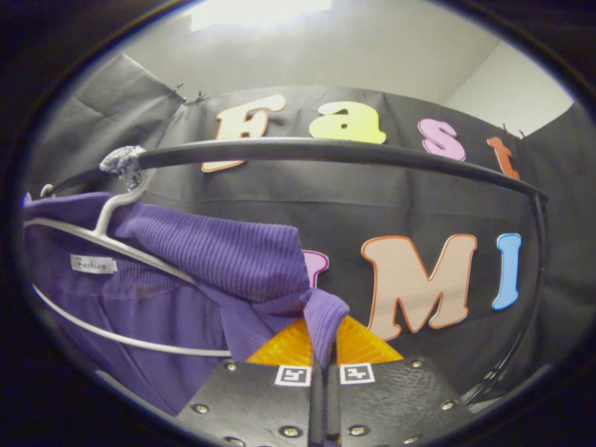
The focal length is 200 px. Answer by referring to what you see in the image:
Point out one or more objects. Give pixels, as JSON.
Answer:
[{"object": "purple garment", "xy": [215, 254]}, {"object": "white hanger", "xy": [102, 236]}]

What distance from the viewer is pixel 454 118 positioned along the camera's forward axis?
543mm

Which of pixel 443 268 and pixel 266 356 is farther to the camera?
pixel 443 268

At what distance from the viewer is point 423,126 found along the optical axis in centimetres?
53.3

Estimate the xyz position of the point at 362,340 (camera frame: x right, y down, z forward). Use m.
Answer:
(0.034, 0.076, 0.090)

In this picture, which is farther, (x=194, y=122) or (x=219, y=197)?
(x=194, y=122)

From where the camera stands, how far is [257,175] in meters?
0.50

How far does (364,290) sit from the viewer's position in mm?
395

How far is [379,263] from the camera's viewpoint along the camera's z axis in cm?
38.6

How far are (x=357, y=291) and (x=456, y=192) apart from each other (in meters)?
0.43

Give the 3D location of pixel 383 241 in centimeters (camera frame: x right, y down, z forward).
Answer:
(17.9, 4.4, 38.8)

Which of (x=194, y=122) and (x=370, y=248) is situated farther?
(x=194, y=122)

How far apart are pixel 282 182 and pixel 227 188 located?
0.15m

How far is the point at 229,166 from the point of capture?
52.2cm

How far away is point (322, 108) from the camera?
1.898ft

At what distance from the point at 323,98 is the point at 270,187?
0.47 metres

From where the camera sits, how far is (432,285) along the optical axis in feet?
1.22

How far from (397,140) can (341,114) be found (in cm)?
21.0
